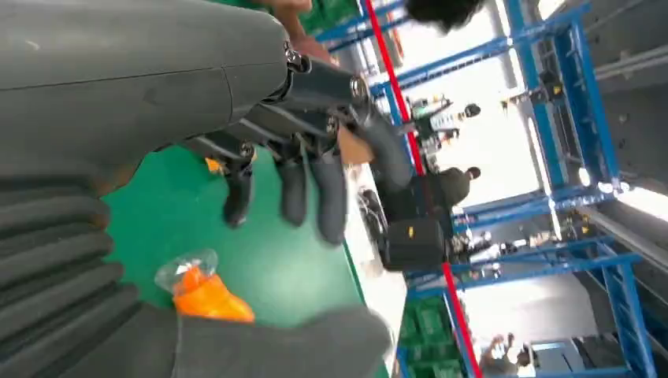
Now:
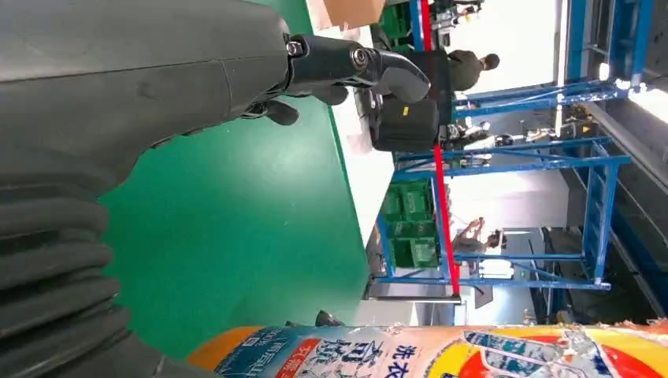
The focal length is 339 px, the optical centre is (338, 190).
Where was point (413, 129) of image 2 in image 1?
[420, 248]
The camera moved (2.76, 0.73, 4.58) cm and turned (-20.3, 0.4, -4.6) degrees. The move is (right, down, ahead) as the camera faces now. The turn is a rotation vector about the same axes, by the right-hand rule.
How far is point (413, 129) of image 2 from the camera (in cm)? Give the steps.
Same point in image 1: (420, 248)
Lens distortion: small
With the camera's turn undone = (420, 248) rotated by (20.3, -0.4, 4.6) degrees = (417, 133)
Parallax in x = 417 - 413 = 4 px, too small to triangulate
Depth ≈ 106.2 cm
